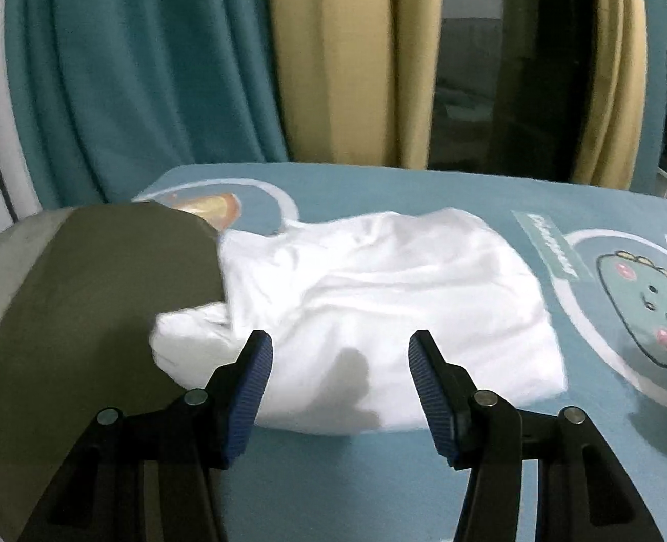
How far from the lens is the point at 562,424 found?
5.9 cm

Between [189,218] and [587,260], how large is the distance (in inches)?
17.94

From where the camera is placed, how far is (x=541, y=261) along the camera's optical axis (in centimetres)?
31.0

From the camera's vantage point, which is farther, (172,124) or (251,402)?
(172,124)

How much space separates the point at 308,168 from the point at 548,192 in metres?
0.415

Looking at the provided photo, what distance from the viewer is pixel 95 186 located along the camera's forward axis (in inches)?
17.28

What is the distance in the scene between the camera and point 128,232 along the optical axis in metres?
0.251

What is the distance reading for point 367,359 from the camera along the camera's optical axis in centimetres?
16.9

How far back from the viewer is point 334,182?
0.456 metres

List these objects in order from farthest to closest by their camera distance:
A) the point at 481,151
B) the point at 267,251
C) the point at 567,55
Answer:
the point at 481,151 → the point at 567,55 → the point at 267,251

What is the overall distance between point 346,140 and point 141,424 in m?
0.530

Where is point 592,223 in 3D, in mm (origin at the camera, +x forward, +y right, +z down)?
(363, 397, -66)

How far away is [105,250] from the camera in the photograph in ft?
0.757

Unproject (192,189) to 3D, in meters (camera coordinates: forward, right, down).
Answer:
(0.464, -0.227, -0.128)

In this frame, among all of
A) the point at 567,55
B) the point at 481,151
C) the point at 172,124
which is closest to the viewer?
the point at 172,124

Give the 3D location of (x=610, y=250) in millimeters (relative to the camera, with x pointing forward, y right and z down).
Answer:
(312, 380, -22)

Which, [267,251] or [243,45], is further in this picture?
[243,45]

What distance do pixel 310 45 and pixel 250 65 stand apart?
0.101m

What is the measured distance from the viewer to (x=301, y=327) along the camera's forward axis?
0.181 metres

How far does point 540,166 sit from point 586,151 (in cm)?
27.9

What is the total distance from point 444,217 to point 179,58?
476 mm

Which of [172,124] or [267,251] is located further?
[172,124]

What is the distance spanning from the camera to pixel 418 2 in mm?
336
